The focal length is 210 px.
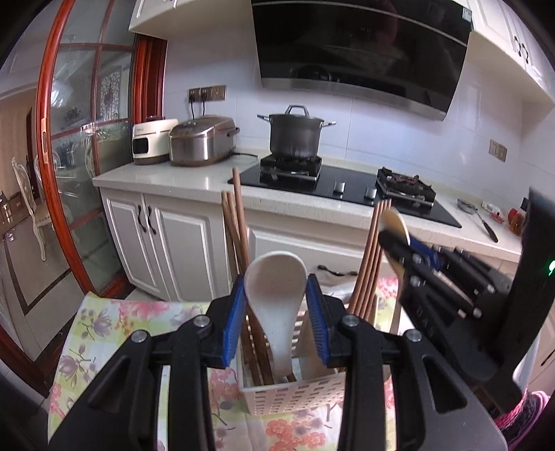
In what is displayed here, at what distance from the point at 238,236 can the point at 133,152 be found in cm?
108.0

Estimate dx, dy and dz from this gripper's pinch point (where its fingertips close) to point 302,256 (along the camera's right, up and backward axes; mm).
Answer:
(81, -50, -520)

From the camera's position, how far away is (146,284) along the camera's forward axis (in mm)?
1030

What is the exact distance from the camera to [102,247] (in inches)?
40.84

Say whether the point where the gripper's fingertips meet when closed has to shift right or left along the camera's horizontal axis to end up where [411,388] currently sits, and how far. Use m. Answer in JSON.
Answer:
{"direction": "right", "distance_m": 0.044}

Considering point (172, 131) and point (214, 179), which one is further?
point (172, 131)

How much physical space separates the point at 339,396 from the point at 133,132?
124.1 cm

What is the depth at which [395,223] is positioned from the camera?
0.536ft

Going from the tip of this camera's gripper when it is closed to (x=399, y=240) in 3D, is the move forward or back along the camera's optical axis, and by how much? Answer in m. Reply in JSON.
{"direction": "forward", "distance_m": 0.023}

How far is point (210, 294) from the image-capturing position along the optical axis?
87.9 cm

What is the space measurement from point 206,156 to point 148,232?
1.355ft

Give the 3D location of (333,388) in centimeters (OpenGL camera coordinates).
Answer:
(5.4, -15.1, -15.5)

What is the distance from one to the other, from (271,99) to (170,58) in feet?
2.59

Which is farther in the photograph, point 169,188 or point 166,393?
point 169,188

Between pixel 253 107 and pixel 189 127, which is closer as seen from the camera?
pixel 189 127

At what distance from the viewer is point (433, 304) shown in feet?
0.30

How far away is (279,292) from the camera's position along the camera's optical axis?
12.4 centimetres

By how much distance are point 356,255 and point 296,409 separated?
1.586ft

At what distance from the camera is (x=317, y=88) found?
81.0 cm

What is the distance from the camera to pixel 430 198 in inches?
24.93

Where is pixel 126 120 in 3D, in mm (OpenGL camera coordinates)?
(-965, 694, -999)

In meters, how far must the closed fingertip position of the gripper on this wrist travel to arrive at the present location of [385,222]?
0.11

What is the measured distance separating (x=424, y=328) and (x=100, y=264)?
61.10 inches

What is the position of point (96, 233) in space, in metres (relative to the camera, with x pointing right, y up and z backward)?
(-1.112, -0.032, -0.980)

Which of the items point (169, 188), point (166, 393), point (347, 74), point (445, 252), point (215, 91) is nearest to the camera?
point (445, 252)

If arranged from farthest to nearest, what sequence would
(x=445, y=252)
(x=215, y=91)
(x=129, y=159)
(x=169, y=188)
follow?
(x=129, y=159), (x=215, y=91), (x=169, y=188), (x=445, y=252)

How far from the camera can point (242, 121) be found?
3.444 ft
